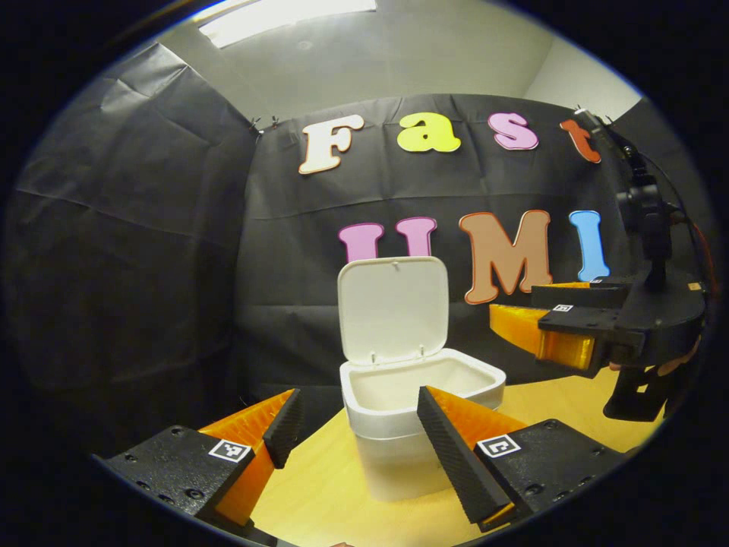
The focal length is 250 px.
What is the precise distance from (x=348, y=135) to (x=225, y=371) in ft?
3.568

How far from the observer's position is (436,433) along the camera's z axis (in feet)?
0.313

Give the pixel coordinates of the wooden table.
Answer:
[320, 494]

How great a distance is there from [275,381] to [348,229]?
707 millimetres

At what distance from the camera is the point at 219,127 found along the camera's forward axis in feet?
1.959

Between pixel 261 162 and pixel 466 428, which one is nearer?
pixel 466 428

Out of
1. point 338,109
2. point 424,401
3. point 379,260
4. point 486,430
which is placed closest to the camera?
point 486,430

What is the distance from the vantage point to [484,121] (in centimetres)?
65.7

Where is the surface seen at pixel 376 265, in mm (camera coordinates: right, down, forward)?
(18, -14, 373)

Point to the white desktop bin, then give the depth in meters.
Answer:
(396, 437), 0.217 meters

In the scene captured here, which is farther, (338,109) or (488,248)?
(338,109)

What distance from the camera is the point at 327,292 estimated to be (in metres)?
0.793

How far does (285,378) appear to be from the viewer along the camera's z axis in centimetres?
81.0

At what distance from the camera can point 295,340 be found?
2.654ft

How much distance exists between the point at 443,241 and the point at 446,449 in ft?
2.226

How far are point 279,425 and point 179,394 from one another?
0.640m

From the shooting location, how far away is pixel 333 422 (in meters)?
0.591

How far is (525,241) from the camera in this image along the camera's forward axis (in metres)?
0.620

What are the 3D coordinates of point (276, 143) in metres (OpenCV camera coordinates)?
(-0.381, -0.654, 0.863)
